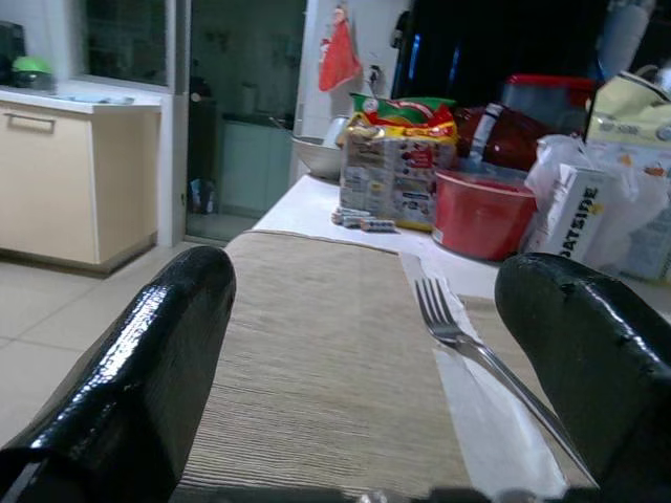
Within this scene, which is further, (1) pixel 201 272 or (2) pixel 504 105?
(2) pixel 504 105

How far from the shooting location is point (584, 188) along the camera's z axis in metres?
0.41

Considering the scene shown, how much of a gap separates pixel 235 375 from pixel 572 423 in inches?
6.95

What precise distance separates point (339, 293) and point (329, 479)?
17.6 centimetres

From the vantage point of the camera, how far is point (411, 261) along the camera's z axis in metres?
0.43

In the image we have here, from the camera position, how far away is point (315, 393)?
0.712 feet

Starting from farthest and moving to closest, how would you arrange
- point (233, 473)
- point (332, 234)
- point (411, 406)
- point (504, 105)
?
point (504, 105), point (332, 234), point (411, 406), point (233, 473)

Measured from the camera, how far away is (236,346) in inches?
9.70

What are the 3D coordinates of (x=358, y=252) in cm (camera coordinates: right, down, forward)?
(2.3, 0.7, 43.5)

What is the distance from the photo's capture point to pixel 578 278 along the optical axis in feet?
0.26

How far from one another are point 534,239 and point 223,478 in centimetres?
39.7

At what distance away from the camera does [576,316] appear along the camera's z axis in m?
0.07

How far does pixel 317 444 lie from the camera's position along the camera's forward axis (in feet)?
0.60

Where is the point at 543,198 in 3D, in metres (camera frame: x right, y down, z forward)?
(0.216, -0.049, 0.435)

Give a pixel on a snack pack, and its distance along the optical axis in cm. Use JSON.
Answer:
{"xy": [393, 174], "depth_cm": 53.9}

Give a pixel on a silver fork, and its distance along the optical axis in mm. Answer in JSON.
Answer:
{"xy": [452, 324], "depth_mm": 309}

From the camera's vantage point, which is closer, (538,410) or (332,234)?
(538,410)

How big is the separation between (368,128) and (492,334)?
33.6 centimetres

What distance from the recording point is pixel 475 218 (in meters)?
0.46
